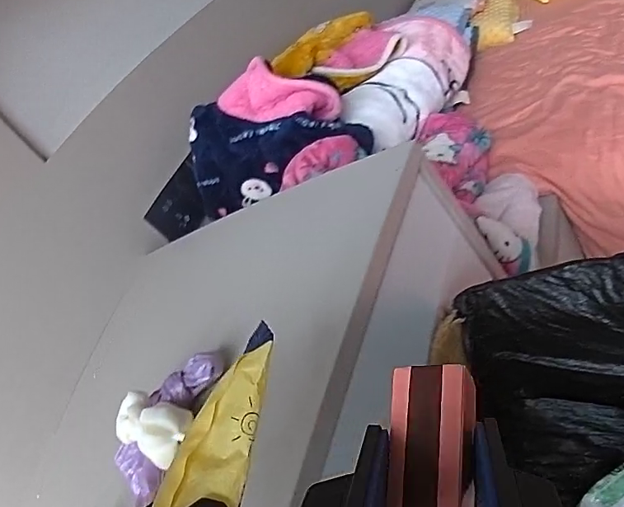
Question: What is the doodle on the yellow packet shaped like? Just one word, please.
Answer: Sun

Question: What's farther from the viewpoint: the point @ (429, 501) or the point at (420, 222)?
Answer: The point at (420, 222)

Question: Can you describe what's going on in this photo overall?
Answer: The view is tilted and shows a pale grey surface with a jumble of colourful soft fabrics heaped at its far end, next to an orange-pink sheet. Nearer the camera are a yellow packet and some bunched purple and white material, with shiny black plastic off to the right. The gripper's jaws reach in from the bottom edge.

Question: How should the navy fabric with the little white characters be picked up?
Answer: Pinch a loose fold and lift gently.

